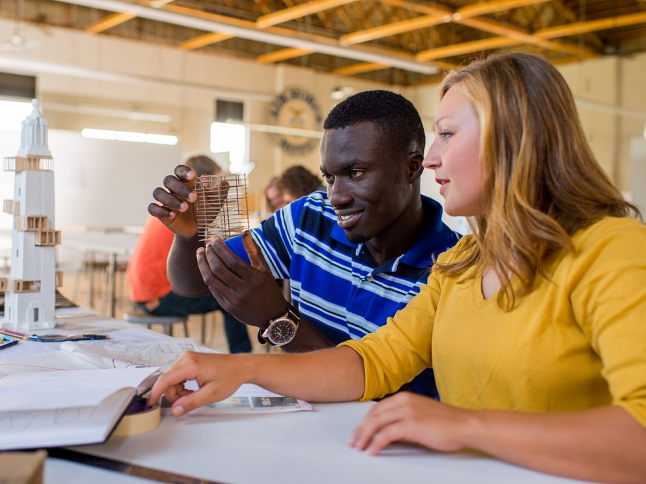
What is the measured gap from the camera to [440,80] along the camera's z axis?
1.27m

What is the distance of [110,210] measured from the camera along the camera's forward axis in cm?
722

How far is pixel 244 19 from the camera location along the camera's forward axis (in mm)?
10152

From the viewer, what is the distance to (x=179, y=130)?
450 inches

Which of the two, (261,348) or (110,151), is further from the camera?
(110,151)

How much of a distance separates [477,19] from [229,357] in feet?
28.6

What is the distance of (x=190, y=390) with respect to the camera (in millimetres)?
1087

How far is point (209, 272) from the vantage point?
1.41 m

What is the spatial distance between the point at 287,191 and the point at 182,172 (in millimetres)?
2773

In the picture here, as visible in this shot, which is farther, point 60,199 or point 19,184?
point 60,199

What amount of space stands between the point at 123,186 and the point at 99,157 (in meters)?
0.39

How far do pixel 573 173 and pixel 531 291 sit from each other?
18cm

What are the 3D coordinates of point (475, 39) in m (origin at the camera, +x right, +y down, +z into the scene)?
(2.45, -3.26, 11.13)

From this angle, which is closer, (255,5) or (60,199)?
(60,199)

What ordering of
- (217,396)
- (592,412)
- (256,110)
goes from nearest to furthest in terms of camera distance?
(592,412) → (217,396) → (256,110)

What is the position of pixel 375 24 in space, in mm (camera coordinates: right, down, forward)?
(822, -3439, 10908)

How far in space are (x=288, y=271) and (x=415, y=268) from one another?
1.42 feet

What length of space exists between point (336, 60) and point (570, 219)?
485 inches

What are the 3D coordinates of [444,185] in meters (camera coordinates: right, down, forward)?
(0.20, -0.09, 1.14)

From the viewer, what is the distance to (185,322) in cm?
394

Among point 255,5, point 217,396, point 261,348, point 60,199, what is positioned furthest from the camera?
point 255,5

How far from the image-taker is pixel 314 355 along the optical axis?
3.84 feet

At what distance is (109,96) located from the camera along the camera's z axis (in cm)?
1061
